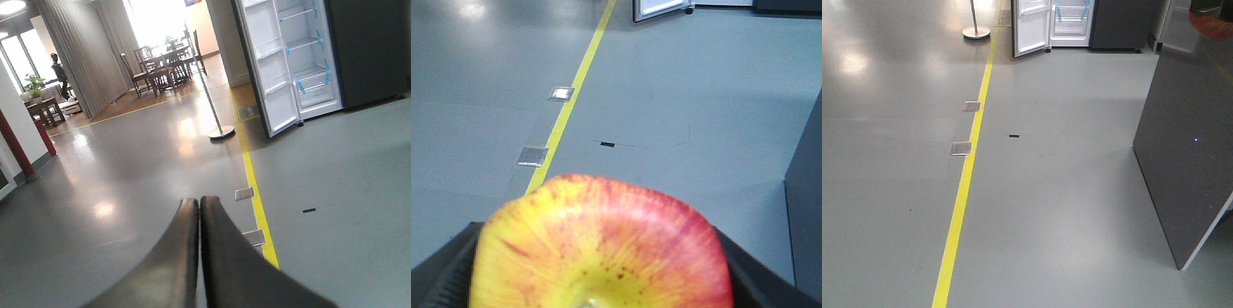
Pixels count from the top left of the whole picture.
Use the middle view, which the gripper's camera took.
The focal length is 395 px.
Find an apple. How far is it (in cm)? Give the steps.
Pixel: (600, 271)
Opposite edges: (474, 266), (727, 266)
Size in pixels = 727 - 474 = 253 px
Actual size ≈ 5.9 cm
Distance from the camera = focal length * actual size / size in pixels = 395 * 5.9 / 253 = 9.2 cm
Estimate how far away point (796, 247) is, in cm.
128.5
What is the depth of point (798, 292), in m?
0.087
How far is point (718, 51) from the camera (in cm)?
214.5
